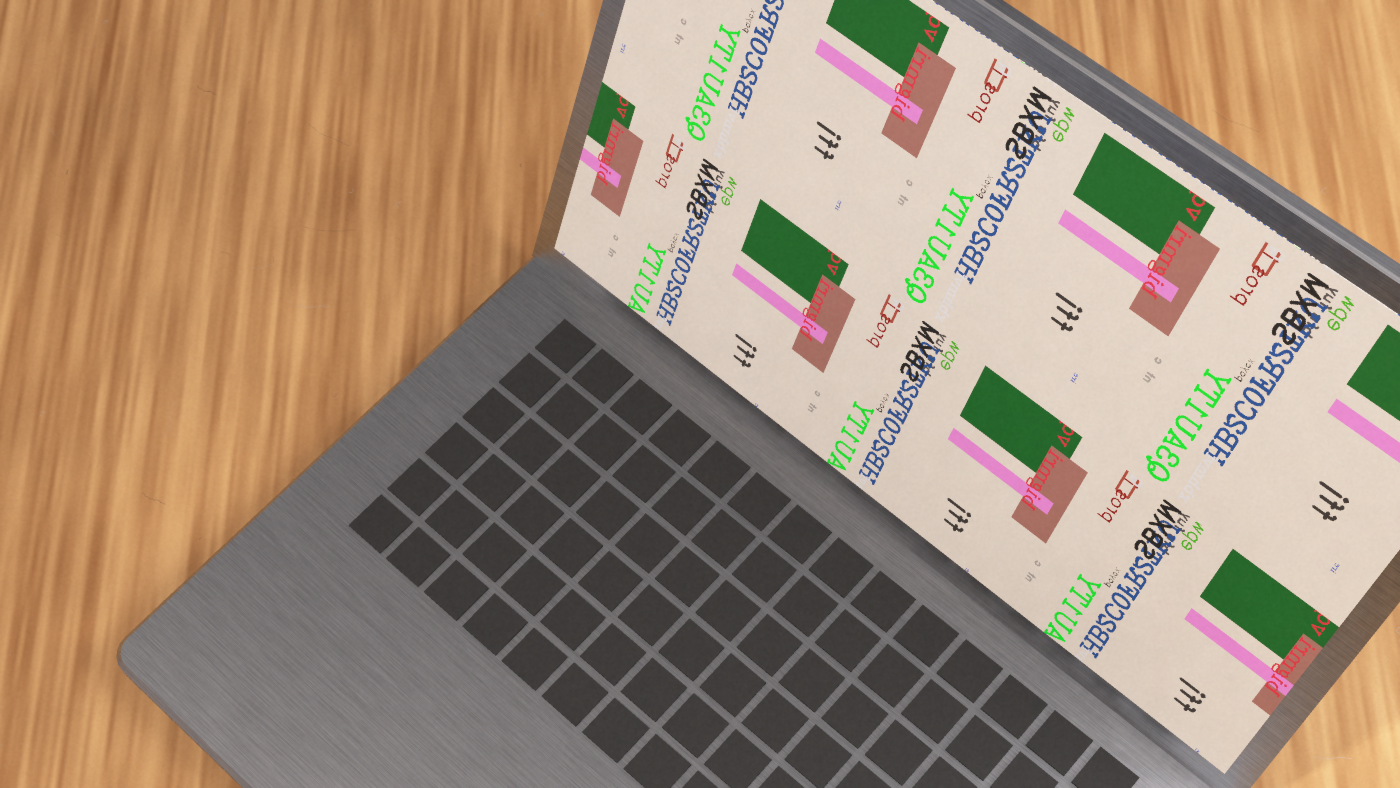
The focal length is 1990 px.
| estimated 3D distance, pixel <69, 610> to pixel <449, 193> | 21 cm |
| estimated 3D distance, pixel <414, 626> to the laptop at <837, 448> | 16 cm |
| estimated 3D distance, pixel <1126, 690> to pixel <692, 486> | 17 cm |
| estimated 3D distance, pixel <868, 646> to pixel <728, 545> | 6 cm |
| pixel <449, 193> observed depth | 78 cm |
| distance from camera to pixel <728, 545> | 70 cm |
